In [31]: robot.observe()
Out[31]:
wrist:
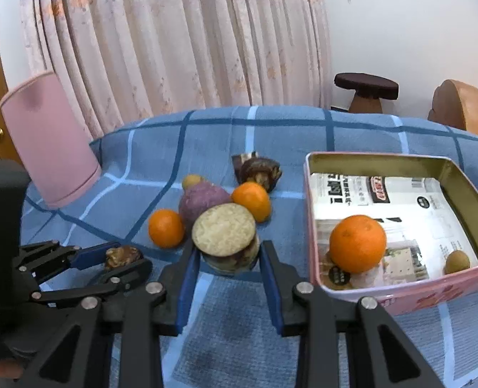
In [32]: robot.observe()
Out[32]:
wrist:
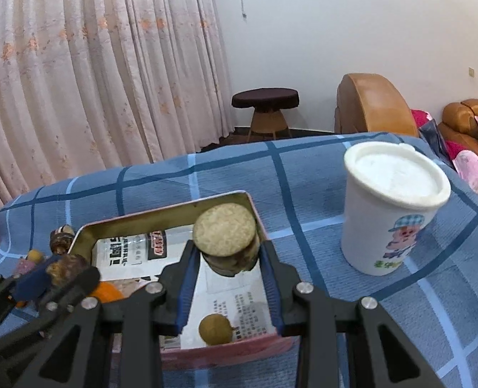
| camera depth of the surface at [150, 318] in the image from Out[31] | 60 mm |
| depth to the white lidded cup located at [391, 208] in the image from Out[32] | 118 mm |
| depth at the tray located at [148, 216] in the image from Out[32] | 219 mm |
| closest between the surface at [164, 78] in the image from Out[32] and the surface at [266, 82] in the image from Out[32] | The surface at [164, 78] in the image from Out[32] |
